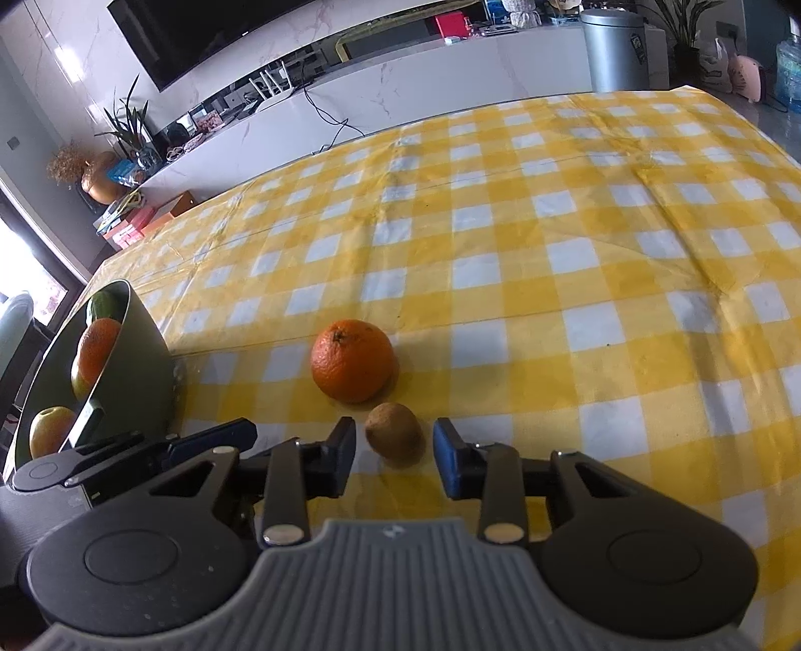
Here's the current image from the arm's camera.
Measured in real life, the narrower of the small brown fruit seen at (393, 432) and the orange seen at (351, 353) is the small brown fruit.
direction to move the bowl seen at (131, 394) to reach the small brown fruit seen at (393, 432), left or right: right
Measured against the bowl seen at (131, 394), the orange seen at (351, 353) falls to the right in the image.
